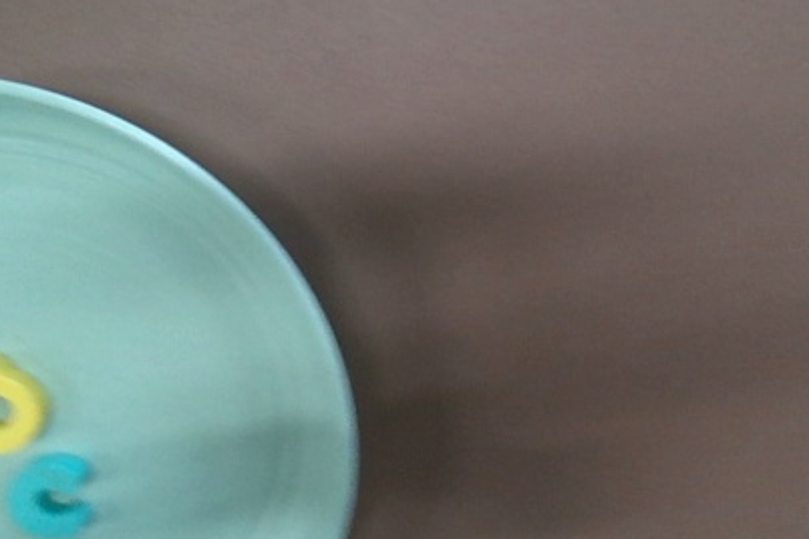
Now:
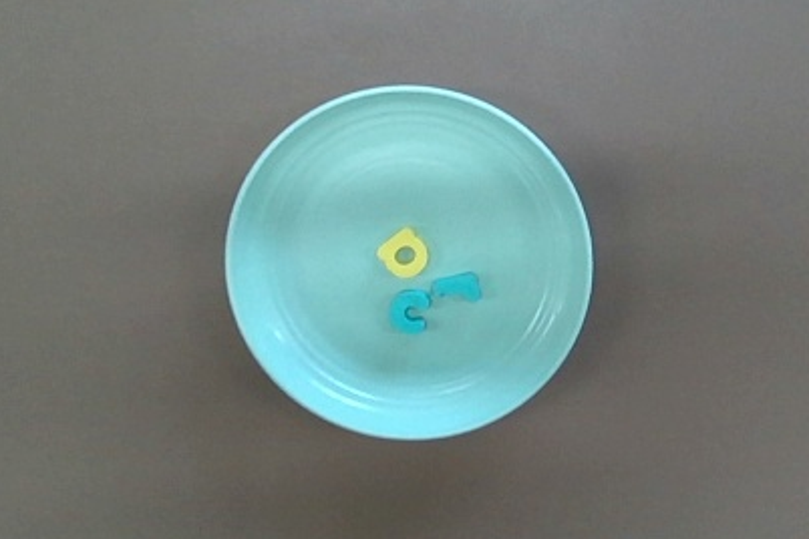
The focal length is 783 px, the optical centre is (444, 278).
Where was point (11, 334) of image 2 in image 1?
out of view
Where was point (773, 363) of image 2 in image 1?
[732, 489]
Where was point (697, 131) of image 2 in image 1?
[520, 94]
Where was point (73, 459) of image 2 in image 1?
out of view
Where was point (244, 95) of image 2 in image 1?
out of view
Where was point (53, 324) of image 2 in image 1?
out of view
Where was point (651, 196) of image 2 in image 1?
[455, 227]
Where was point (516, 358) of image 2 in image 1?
out of view
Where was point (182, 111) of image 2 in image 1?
out of view
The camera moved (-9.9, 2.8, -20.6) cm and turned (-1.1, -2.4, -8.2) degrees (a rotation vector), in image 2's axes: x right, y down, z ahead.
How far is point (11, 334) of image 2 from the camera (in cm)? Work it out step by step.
Match in image 1: out of view, so can't triangulate
Depth by eye ≈ 45.5 cm
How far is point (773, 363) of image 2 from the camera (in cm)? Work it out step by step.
Match in image 1: (732, 489)
Lens distortion: small
Without the rotation = (732, 489) rotated by (1.1, 2.4, 8.2) degrees = (735, 518)
Parallax in y = 518 − 363 = 155 px
Pixels from centre = 518 − 278 = 240 px
Depth = (focal length × move down − pixels from centre × move ahead) / parallax = (783 × 2.8 − 240 × (-20.6)) / 155 = (2192.4 − (-4944)) / 155 = 7136.4 / 155 = 46.0 cm
